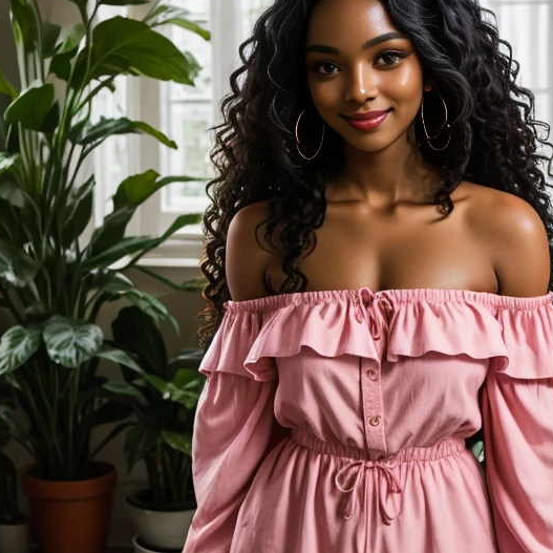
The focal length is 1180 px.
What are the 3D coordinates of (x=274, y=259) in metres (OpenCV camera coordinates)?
(0.00, -0.02, 1.46)

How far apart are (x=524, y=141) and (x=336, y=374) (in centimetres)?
42

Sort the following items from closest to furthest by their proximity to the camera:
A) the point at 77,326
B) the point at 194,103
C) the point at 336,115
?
the point at 336,115 < the point at 77,326 < the point at 194,103

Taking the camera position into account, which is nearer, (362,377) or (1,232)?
(362,377)

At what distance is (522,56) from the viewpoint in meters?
3.97

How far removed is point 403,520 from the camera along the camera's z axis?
1.38m

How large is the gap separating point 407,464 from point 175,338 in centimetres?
276

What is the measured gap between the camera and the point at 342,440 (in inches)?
54.8

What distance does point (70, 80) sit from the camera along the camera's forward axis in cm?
339

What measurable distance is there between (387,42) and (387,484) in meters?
0.51

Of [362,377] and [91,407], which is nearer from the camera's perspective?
[362,377]

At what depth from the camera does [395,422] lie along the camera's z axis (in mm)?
1384

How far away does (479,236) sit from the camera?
143cm

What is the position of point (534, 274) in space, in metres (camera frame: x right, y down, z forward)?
(0.31, 0.00, 1.44)

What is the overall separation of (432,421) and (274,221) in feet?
1.00

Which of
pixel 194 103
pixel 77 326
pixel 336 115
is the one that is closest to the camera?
pixel 336 115

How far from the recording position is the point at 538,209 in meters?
1.54

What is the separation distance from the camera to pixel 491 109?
4.91ft

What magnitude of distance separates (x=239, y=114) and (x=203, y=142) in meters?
2.68

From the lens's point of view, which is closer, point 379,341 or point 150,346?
point 379,341

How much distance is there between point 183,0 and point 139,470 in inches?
65.2

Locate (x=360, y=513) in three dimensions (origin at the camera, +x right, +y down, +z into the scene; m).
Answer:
(0.10, 0.27, 1.38)

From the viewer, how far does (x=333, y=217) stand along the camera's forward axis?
1461 mm
